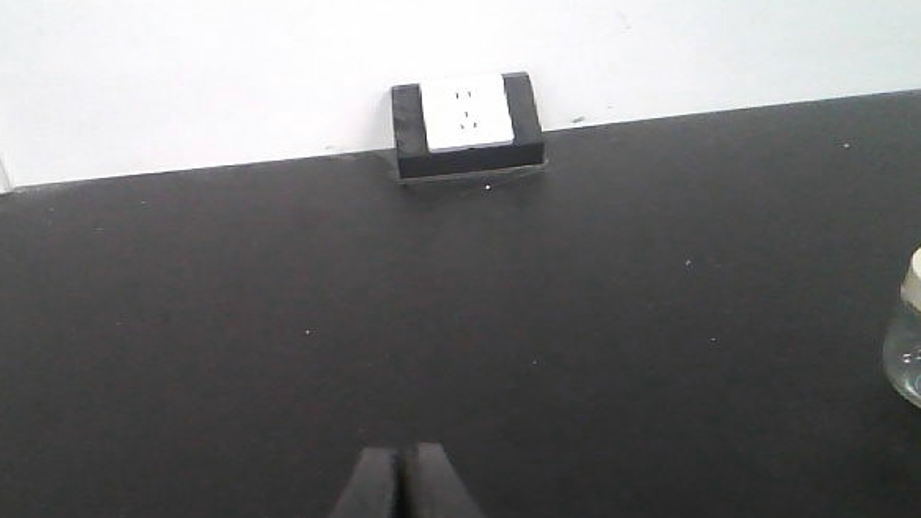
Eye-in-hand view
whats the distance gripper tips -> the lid 40.1 cm.
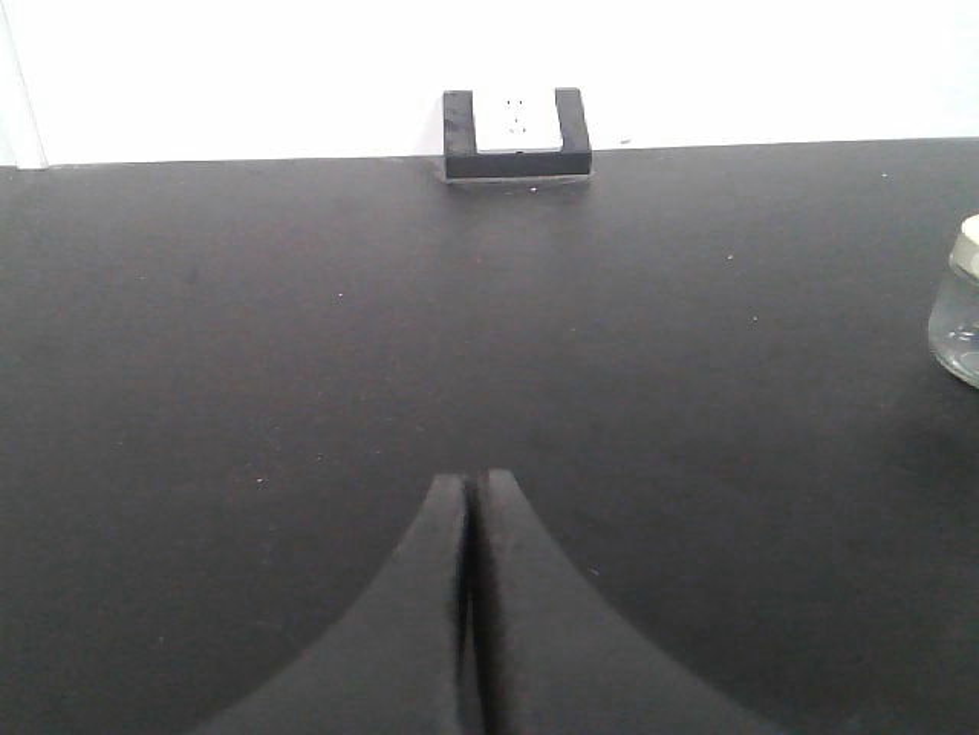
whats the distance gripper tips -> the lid 38.1 cm.
